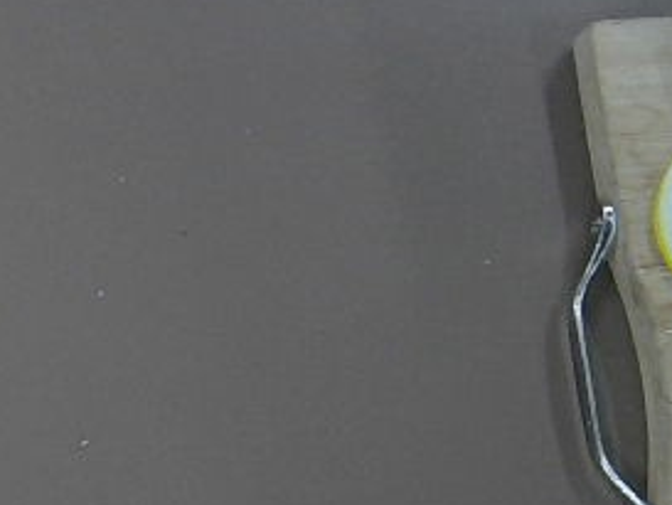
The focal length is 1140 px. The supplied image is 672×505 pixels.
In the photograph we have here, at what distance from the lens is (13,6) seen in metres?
0.383

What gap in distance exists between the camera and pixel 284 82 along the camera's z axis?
0.396 meters

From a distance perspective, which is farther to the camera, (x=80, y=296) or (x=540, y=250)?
(x=540, y=250)

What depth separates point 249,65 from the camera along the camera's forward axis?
0.395 m

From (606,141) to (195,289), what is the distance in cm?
14.6

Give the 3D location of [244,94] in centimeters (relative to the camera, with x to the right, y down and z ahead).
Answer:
(-3.1, -5.3, 39.2)

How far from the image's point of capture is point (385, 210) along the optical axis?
39.2cm

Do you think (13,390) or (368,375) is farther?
(368,375)

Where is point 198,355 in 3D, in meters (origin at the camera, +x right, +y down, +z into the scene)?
(-0.044, 0.033, 0.366)

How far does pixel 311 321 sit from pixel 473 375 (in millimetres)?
56

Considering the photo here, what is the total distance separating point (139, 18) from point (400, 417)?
6.29 inches

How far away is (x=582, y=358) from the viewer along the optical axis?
1.285 feet

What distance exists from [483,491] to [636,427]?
2.24 inches

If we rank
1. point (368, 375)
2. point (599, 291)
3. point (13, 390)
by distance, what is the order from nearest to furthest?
point (13, 390) → point (368, 375) → point (599, 291)

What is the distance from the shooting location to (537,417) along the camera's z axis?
1.261 ft

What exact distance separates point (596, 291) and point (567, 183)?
3.8 centimetres

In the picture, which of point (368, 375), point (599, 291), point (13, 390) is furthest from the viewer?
point (599, 291)

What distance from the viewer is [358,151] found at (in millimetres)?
395

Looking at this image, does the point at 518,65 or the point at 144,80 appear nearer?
the point at 144,80

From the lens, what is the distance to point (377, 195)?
0.392m

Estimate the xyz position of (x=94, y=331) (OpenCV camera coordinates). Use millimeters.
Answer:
(-77, 25, 361)

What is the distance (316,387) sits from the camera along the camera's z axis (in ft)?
1.220

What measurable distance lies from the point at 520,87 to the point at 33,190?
0.171 m
